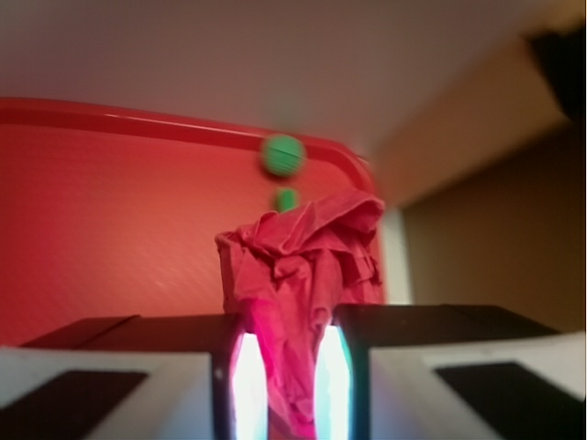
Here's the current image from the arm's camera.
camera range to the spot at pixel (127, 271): 256 mm
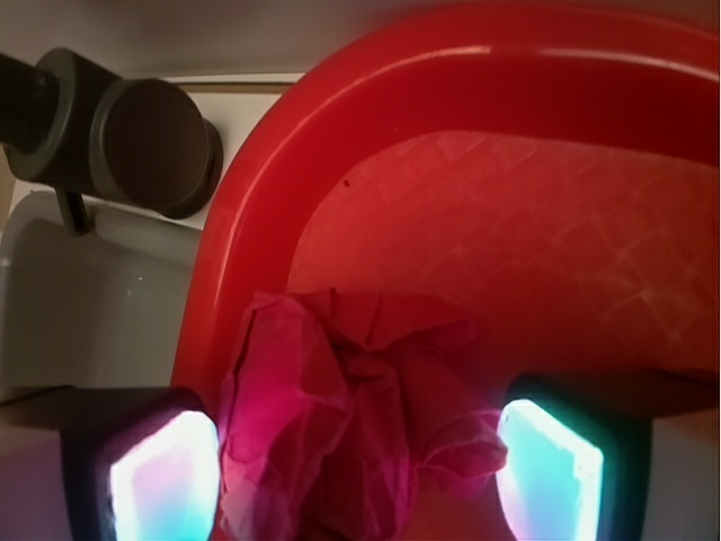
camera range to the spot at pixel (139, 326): 140 mm
